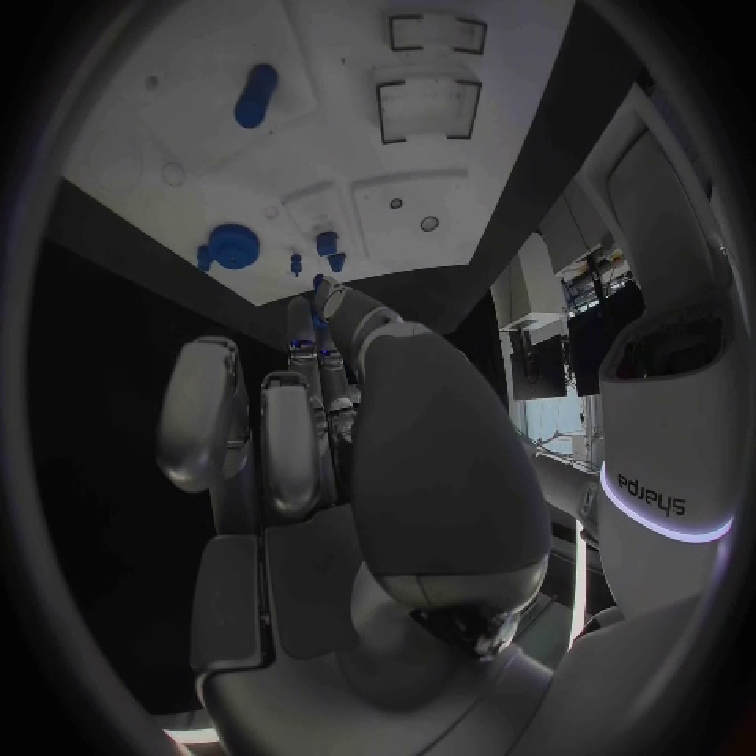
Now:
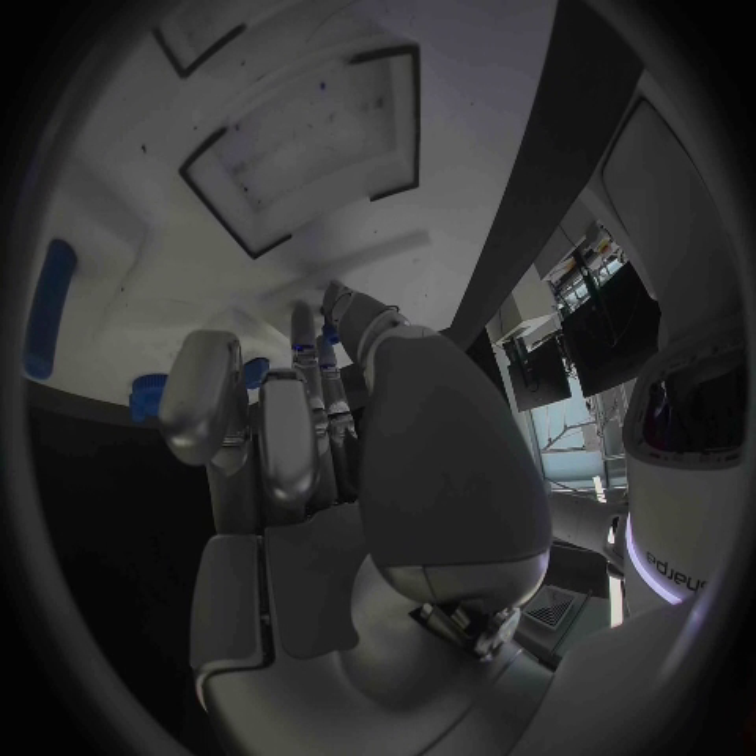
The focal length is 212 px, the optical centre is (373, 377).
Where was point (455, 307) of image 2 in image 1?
[475, 244]
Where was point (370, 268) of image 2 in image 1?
[429, 181]
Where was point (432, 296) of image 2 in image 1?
[460, 224]
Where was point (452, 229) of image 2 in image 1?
[481, 173]
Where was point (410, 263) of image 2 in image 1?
[452, 187]
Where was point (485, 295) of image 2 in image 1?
[499, 241]
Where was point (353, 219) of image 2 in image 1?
[427, 147]
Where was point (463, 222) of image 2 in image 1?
[488, 172]
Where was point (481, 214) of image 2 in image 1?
[500, 170]
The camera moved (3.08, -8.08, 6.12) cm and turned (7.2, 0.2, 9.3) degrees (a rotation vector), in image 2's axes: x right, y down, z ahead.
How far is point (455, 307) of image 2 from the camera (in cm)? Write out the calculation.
In image 1: (475, 244)
Lens distortion: too large to triangulate
Depth ≈ 22.1 cm
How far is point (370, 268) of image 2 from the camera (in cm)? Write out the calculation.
In image 1: (429, 181)
Lens distortion: too large to triangulate
Depth ≈ 11.8 cm
